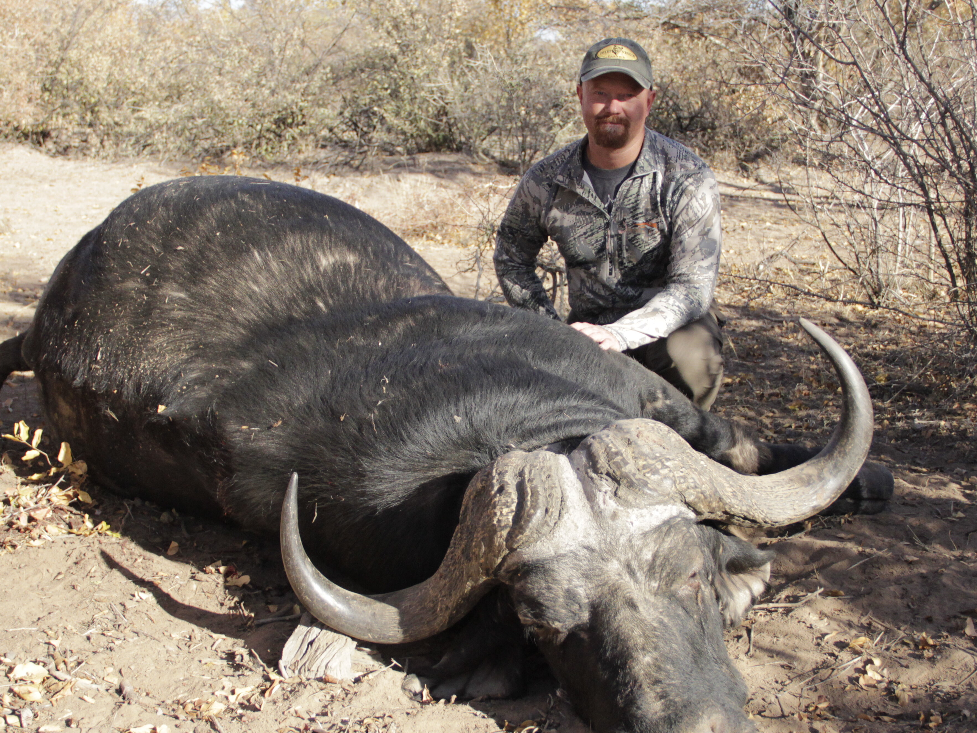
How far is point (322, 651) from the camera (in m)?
3.000
